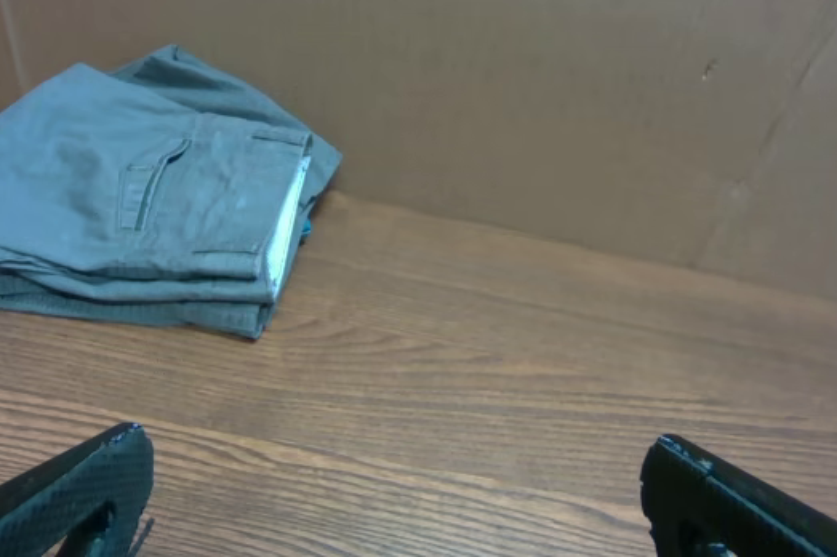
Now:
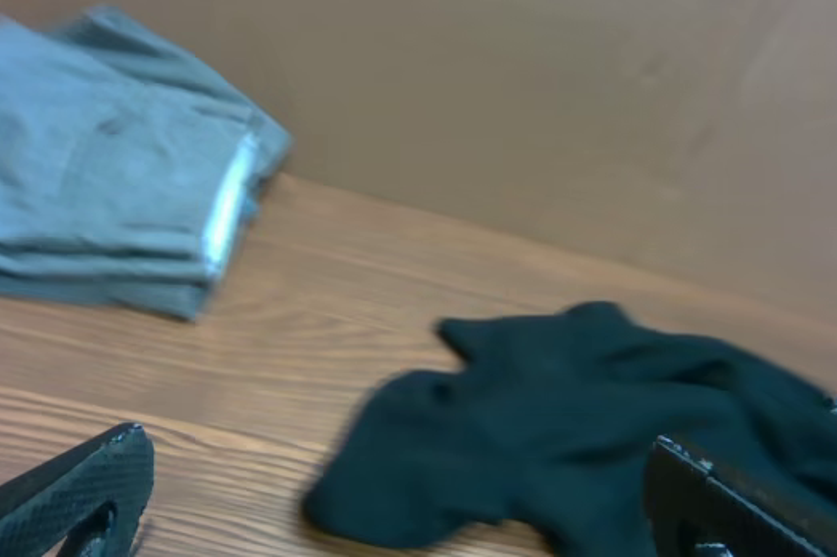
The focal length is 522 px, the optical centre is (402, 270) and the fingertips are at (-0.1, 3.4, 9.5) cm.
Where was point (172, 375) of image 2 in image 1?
[238, 392]
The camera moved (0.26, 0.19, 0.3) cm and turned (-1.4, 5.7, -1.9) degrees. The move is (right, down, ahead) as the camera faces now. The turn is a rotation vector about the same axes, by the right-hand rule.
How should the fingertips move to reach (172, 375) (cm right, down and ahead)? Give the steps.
Match in image 1: (238, 392)
Lens distortion: small
Without the rotation = (238, 392) rotated by (1.4, -5.7, 1.9) degrees = (176, 376)
Shift in x = 176 − 172 = 4 px, too small to triangulate
Depth by eye ≈ 30.8 cm
Right of the camera = (x − centre x) × depth / focal length = (172 − 402) × 30.8 / 522 = -13.6 cm
Down from the camera = (y − centre y) × depth / focal length = (375 − 270) × 30.8 / 522 = 6.2 cm
Offset = (right, down, depth) − fingertips = (-13.6, 6.2, 30.8) − (-0.1, 3.4, 9.5) = (-13.5, 2.8, 21.3) cm
Is that point where the fingertips would close? no
